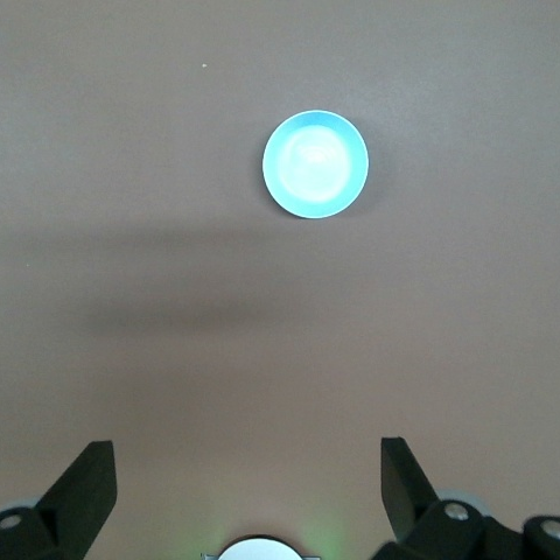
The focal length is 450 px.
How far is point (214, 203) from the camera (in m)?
0.568
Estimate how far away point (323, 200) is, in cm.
55.3
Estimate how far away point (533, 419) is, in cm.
61.8
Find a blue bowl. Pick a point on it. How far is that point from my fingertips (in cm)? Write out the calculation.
Where the fingertips would meet: pixel (248, 446), depth: about 16.4 cm
Blue bowl: pixel (316, 163), depth: about 54.6 cm
Ahead = object depth - fingertip depth = 54.6 - 16.4 = 38.2 cm
Right of the fingertips: about 5.7 cm
Down from the fingertips: about -20.2 cm
Distance = sqrt(ahead^2 + right^2 + down^2) = sqrt(38.2^2 + 5.7^2 + (-20.2)^2) = 43.6 cm
